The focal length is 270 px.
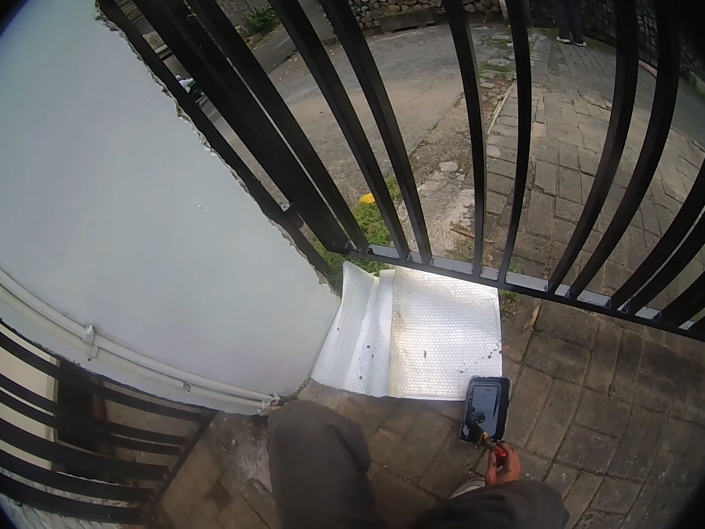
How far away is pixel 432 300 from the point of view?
76.0 cm

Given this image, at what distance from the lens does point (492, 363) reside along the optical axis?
0.623 meters

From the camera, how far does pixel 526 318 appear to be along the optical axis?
65.0 centimetres

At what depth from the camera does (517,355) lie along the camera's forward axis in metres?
0.616

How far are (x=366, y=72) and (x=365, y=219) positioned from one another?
79.1cm

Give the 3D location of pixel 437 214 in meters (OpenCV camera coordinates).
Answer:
(0.314, -0.186, 0.955)

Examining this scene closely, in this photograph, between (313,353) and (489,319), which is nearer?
(489,319)

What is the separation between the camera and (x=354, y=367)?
76.9cm

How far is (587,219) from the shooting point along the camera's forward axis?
300 mm

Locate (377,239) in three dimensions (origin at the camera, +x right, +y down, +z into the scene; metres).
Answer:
(0.089, -0.091, 0.975)

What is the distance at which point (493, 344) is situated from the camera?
2.114 feet

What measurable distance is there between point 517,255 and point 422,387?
49.7 centimetres

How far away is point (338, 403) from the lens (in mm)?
730

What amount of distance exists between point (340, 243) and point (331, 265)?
0.163 m

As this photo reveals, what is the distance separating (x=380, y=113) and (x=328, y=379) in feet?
2.228

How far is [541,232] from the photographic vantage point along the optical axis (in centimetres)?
75.6

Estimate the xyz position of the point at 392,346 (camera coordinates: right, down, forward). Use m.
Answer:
(0.110, 0.224, 0.714)

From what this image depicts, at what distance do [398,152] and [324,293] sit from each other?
17.08 inches

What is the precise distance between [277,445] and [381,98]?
52.3 cm
